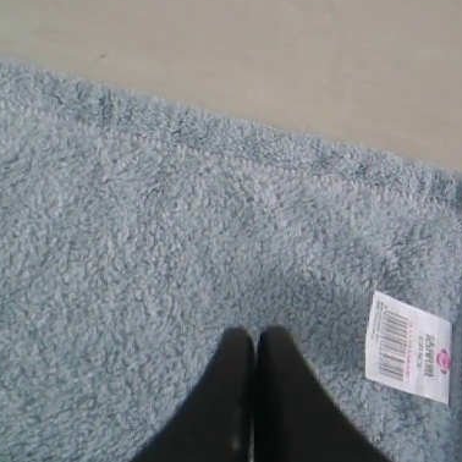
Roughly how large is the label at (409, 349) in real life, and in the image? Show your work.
Actual size ≈ 3.1 cm
Endpoints: (398, 389), (422, 309)
Size in the image = √((422 - 398)² + (389 - 309)²) = 84 px
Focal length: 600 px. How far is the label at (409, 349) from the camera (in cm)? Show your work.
Depth = focal length × actual size / size in the image = 600 × 3.1 / 84 = 22.1 cm
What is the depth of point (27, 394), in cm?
20.2
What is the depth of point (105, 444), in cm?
20.1
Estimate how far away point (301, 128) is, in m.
0.252
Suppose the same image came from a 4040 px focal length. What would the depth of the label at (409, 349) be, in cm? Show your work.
Depth = focal length × actual size / size in the image = 4040 × 3.1 / 84 = 149.1 cm
